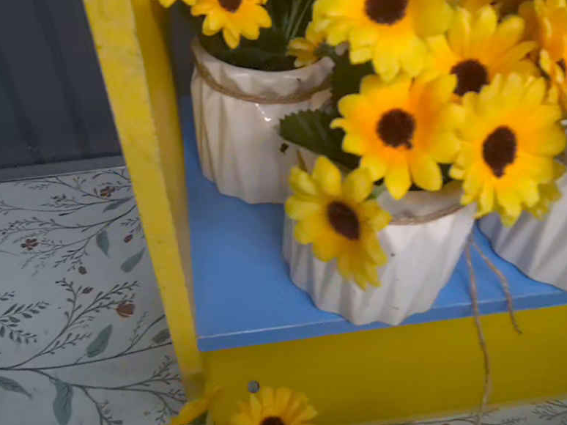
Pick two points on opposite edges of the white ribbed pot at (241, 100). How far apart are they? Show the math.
True span ≈ 7.5 cm
Opposite edges: (242, 199), (261, 70)
Span in the image = √((261 - 242)² + (199 - 70)²) = 130 px
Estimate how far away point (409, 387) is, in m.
0.370
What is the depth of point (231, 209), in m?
0.299
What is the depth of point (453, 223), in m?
0.206
